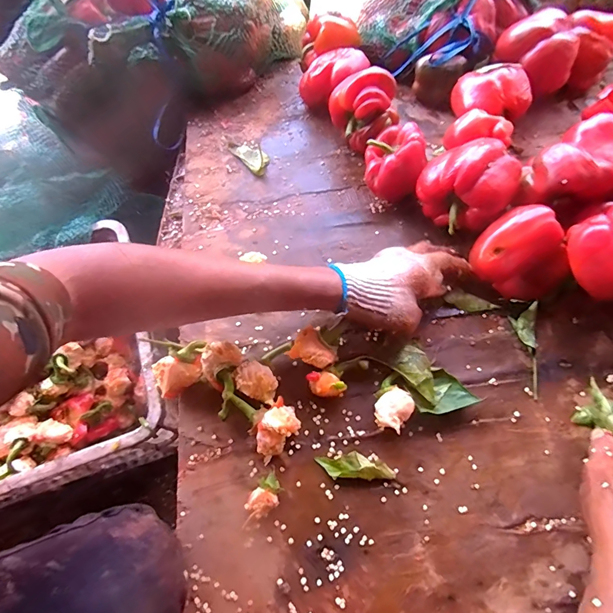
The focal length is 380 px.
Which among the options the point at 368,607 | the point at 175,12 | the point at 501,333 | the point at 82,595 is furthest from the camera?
the point at 175,12

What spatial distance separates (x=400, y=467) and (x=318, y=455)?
8.1 cm

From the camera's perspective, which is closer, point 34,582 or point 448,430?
point 34,582

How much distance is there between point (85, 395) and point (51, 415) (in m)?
0.06

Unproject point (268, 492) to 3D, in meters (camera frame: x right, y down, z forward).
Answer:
(-0.035, 0.172, 0.356)

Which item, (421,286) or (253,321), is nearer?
(421,286)

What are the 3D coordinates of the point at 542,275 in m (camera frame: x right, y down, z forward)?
(0.254, -0.033, 0.412)

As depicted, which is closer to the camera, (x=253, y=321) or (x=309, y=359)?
(x=309, y=359)

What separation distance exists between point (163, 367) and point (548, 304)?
1.416ft

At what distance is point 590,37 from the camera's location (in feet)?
1.79

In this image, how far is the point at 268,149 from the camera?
1.849 feet

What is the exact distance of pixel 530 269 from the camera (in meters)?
0.41

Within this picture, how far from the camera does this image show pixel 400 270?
0.39 meters

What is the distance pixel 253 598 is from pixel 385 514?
0.14m

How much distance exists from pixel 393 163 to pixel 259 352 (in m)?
0.28

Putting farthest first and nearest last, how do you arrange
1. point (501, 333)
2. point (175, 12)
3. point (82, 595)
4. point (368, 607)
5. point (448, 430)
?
point (175, 12) > point (501, 333) > point (448, 430) > point (368, 607) > point (82, 595)

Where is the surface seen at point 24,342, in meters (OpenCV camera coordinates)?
(-0.176, 0.022, 0.239)

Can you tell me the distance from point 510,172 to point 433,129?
0.19m

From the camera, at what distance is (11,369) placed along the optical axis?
0.763 feet

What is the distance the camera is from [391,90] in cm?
48.7

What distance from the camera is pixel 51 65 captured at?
575mm

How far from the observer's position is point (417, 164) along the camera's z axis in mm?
456

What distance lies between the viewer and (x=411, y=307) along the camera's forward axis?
379mm
